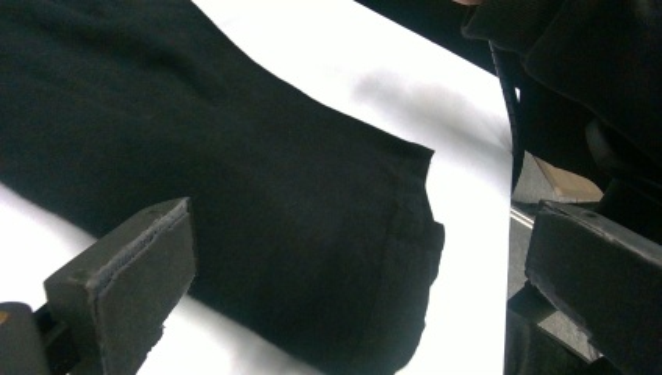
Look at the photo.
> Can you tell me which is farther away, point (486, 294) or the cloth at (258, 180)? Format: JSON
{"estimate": "point (486, 294)"}
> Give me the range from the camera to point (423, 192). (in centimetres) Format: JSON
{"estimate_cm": 25.6}
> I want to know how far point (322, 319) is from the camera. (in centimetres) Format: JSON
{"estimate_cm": 17.1}
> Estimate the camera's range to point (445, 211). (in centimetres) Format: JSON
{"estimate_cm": 25.5}
